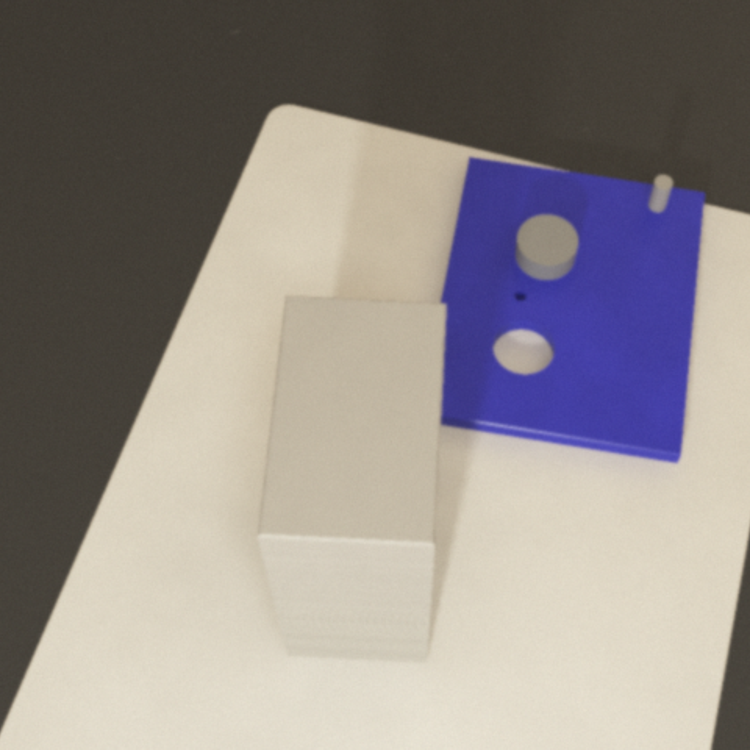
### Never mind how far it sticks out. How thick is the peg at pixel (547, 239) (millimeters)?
31 mm

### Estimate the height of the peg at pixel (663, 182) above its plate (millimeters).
20 mm

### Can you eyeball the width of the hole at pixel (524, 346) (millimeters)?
31 mm

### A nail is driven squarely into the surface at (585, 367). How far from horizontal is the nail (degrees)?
90°

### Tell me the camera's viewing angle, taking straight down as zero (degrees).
28°

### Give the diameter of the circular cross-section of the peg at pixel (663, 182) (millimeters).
9 mm

